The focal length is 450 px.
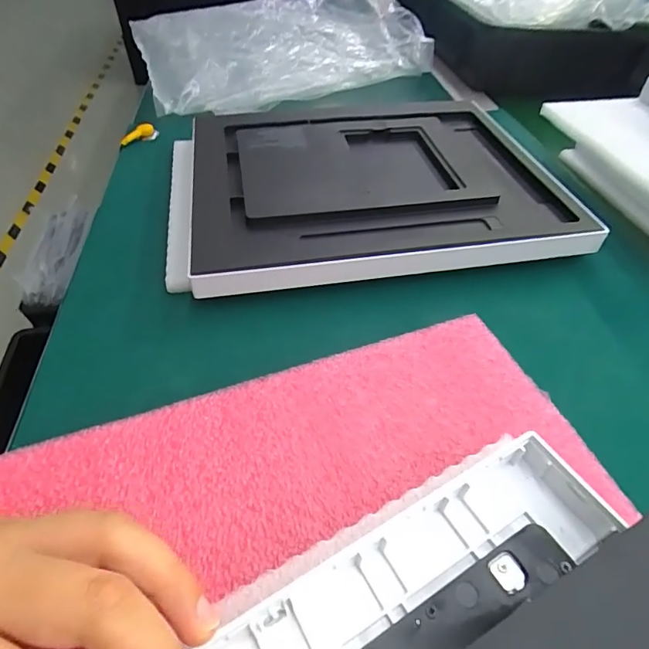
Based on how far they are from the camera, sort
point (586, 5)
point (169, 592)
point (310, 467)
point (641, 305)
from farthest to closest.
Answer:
1. point (586, 5)
2. point (641, 305)
3. point (310, 467)
4. point (169, 592)

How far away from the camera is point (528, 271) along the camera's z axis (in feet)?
1.084

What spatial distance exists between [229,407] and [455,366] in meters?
0.126

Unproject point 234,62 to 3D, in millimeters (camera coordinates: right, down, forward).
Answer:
(-119, -346, 591)

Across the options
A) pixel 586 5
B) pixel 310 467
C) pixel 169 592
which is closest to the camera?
pixel 169 592

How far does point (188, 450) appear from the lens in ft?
0.709

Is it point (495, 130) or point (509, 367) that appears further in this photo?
point (495, 130)

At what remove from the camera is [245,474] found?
0.208 m

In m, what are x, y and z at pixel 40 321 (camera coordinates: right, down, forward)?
(-0.638, -0.006, 1.003)

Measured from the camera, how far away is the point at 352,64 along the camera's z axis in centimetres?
55.5

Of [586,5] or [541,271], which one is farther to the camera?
[586,5]

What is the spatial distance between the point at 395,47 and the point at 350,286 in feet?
1.405

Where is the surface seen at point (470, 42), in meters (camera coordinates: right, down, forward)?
(0.196, -0.380, 0.602)

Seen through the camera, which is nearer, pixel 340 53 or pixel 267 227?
pixel 267 227

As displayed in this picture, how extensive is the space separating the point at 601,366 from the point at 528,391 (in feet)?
0.282

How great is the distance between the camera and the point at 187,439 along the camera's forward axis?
0.220 metres

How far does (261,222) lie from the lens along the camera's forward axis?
0.337 m

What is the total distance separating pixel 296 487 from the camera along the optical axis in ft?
0.667

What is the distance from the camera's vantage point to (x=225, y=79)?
21.70 inches

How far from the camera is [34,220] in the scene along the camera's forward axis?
1.562 m

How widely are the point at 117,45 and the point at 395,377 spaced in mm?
2803

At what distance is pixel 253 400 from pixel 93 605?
0.400 feet

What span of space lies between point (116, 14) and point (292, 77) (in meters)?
2.301
